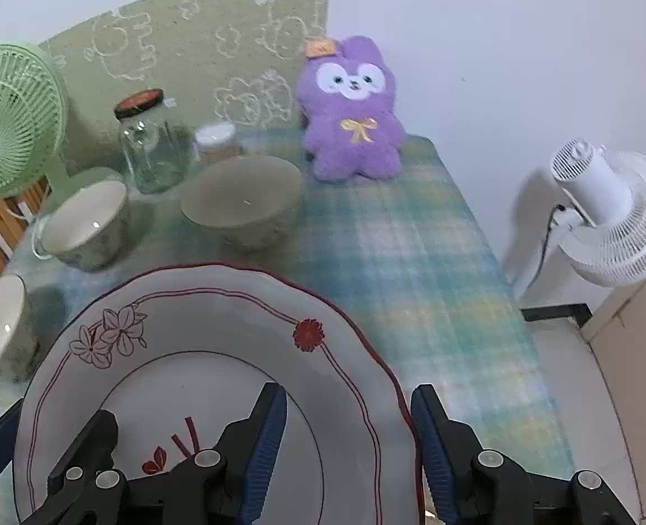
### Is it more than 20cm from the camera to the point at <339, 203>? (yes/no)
Yes

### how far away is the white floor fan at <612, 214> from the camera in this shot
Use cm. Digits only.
45.0

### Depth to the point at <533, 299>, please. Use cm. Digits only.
104.5

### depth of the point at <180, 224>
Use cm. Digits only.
41.3

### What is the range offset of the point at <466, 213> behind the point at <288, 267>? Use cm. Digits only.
6.3

